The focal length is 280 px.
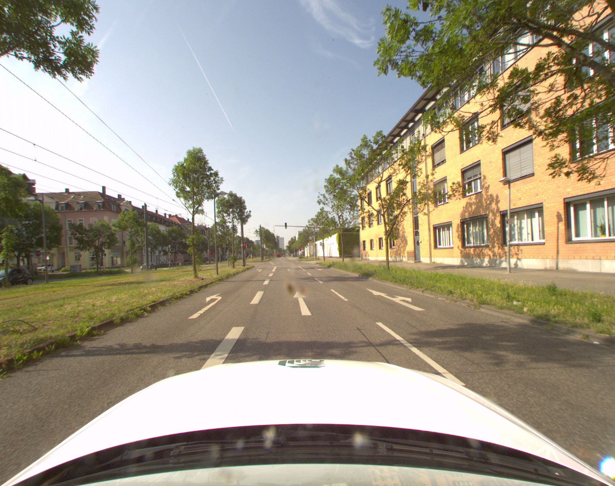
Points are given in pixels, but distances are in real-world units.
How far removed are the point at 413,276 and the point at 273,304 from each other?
712 cm

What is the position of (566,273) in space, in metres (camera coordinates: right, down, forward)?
(10.22, 1.21, 11.54)

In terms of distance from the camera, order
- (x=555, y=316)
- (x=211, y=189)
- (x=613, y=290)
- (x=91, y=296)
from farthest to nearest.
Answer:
1. (x=211, y=189)
2. (x=91, y=296)
3. (x=613, y=290)
4. (x=555, y=316)

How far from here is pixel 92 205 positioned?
5810cm

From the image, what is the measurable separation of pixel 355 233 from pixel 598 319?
60.7 m

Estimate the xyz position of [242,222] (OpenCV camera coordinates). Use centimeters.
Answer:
(-719, -225, 3069)

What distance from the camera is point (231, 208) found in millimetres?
31957

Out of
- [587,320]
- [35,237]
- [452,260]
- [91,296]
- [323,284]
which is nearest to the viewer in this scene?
[587,320]

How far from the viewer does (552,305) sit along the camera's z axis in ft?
20.1

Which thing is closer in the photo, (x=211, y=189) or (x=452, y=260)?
(x=211, y=189)

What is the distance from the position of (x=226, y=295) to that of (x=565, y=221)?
15.5 metres

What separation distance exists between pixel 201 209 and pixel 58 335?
1425 centimetres

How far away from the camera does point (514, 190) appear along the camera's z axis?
53.2 ft

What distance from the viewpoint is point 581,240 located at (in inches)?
502

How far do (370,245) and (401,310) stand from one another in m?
35.9

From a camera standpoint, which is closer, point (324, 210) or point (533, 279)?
point (533, 279)

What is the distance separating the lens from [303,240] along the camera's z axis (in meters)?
73.9

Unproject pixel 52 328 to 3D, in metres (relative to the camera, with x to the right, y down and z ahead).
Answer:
(-5.02, 1.65, 5.28)

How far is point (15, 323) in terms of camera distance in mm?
6181

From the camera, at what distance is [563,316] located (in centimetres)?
544

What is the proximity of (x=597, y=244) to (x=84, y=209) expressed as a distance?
74372 millimetres

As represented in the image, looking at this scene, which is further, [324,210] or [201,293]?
[324,210]

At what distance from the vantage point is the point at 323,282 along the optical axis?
14.8 metres
